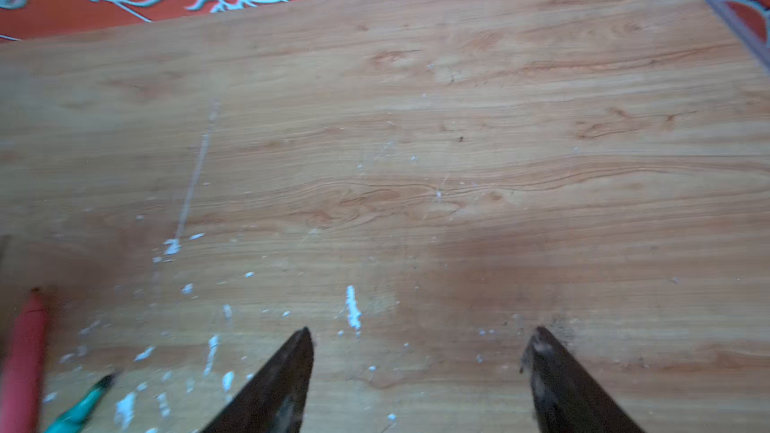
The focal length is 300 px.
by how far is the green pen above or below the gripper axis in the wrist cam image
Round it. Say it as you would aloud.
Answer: Thirteen centimetres down.
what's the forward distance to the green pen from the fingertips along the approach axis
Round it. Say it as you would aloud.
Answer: Four centimetres.
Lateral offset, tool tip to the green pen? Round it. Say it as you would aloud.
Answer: Twenty-two centimetres left.
